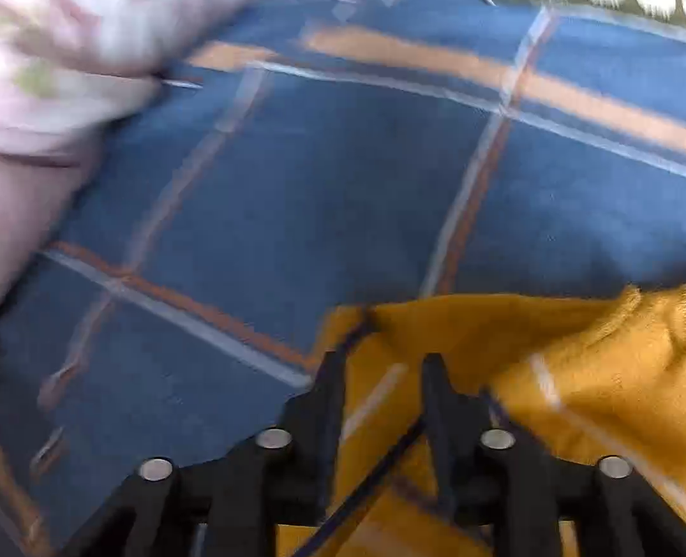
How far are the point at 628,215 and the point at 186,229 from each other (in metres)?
0.22

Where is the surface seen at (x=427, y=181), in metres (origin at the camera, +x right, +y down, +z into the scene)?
(0.039, -0.045, 0.177)

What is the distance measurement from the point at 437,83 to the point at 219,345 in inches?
7.32

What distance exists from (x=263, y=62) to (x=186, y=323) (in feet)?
0.65

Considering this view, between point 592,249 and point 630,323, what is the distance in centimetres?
4.6

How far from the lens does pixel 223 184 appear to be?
8.14 inches

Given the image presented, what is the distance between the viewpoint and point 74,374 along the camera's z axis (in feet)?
0.56

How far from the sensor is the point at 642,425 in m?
0.10

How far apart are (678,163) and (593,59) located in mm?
99

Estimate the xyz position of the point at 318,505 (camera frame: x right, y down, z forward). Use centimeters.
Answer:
(-0.6, 4.4, 6.7)

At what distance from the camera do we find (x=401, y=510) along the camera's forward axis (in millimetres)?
111

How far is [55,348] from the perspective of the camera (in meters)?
0.18

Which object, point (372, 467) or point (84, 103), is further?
point (84, 103)

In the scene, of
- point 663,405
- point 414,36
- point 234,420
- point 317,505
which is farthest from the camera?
point 414,36

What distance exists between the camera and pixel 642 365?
101 mm

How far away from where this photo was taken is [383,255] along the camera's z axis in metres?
0.16

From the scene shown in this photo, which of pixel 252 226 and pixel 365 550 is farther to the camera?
pixel 252 226

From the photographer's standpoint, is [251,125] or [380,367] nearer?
[380,367]

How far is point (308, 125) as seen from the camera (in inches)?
8.41

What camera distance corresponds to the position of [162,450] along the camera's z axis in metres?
0.14

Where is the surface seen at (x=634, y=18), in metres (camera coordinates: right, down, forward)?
(0.233, -0.211, 0.200)

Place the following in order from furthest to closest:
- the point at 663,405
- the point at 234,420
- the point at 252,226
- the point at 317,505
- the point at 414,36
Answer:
the point at 414,36 → the point at 252,226 → the point at 234,420 → the point at 663,405 → the point at 317,505

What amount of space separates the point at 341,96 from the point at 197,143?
97mm
